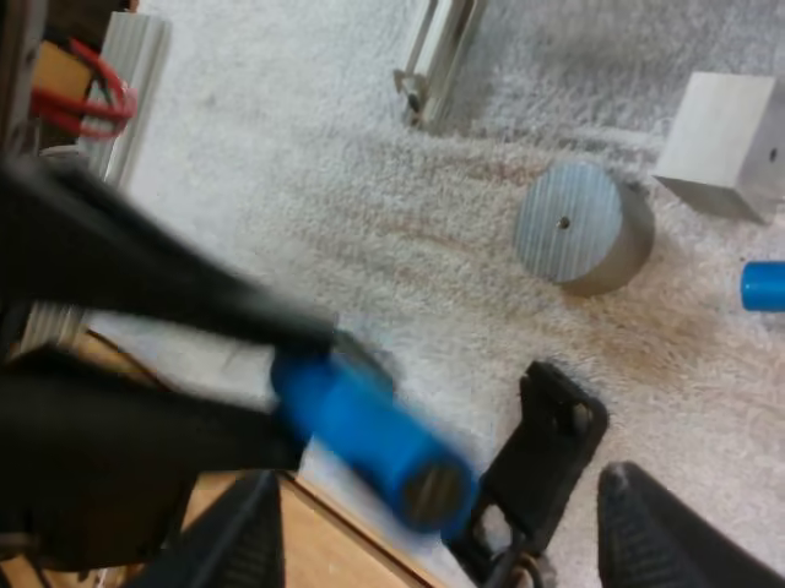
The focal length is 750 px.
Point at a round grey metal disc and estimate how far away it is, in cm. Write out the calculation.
Position in the image: (578, 226)
Edges: (524, 198), (647, 260)
Size in pixels = sqrt((647 - 524)^2 + (260 - 198)^2) = 138 px
True size ≈ 5.6 cm
Depth = focal length * true size / size in pixels = 750 * 5.6 / 138 = 30.4 cm
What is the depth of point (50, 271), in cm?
13.8
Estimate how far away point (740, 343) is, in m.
0.276
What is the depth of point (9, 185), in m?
0.133
